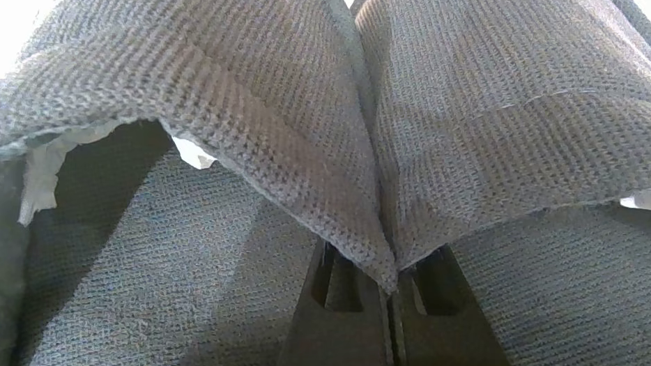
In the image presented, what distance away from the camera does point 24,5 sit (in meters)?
0.420

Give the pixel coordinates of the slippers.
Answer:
(374, 115)

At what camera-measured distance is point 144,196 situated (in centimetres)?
15.5

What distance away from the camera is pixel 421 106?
127 mm

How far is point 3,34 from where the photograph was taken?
1.411 feet

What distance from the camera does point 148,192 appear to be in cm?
15.6

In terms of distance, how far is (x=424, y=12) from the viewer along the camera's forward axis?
0.479 feet
